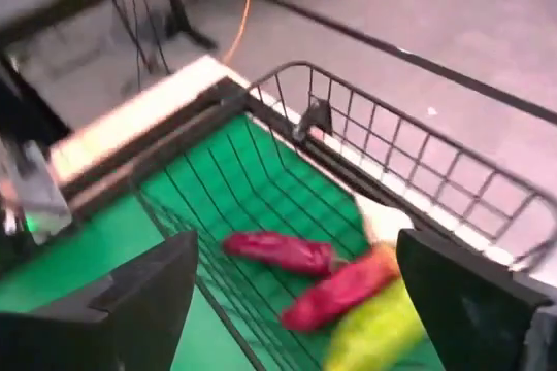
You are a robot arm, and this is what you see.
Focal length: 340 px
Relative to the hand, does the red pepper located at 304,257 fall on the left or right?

Right

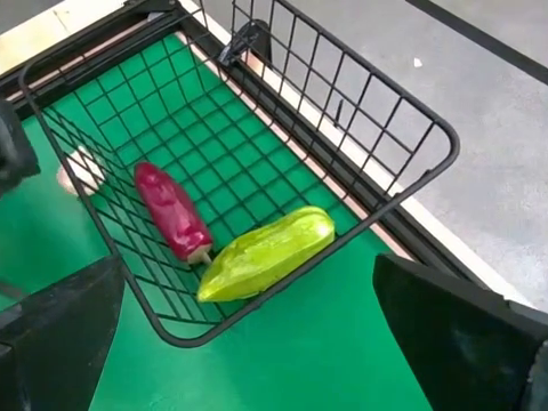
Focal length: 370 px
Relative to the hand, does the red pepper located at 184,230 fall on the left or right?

Left

